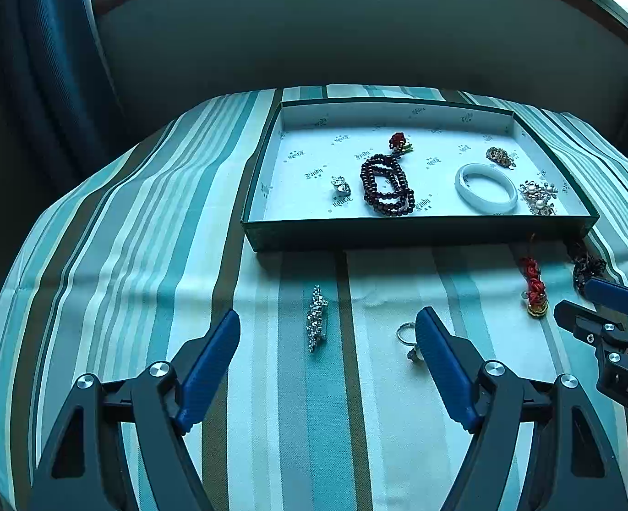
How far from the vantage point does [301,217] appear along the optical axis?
9.36 inches

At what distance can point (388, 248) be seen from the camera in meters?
0.21

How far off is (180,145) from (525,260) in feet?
1.53

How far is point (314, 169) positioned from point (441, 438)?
25.6 centimetres

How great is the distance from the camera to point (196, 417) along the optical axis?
0.07 metres

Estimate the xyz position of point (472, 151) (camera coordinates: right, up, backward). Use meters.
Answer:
(0.188, 0.123, -0.283)

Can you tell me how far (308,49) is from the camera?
579 millimetres

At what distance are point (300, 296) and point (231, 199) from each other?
5.16 inches

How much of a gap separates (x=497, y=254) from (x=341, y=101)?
25.2 centimetres

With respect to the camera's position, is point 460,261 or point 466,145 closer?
point 460,261

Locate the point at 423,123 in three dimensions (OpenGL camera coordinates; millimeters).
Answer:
(141, 172, -321)

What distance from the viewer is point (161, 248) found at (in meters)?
0.23

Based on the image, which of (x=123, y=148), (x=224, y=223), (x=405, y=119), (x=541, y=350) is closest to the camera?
(x=541, y=350)

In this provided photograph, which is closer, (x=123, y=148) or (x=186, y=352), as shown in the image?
(x=186, y=352)

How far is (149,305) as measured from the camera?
19.9 cm

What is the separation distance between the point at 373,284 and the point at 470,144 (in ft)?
0.78

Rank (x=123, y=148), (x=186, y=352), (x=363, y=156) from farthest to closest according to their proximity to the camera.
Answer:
(x=123, y=148) → (x=363, y=156) → (x=186, y=352)

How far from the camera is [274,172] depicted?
0.28 meters

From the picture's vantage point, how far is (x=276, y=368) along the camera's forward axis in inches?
6.53

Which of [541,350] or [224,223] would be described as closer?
[541,350]

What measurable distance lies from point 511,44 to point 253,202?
848 mm

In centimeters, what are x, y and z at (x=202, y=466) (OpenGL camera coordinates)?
(-6.9, -12.9, -12.7)

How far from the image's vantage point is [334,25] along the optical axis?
52.5 cm
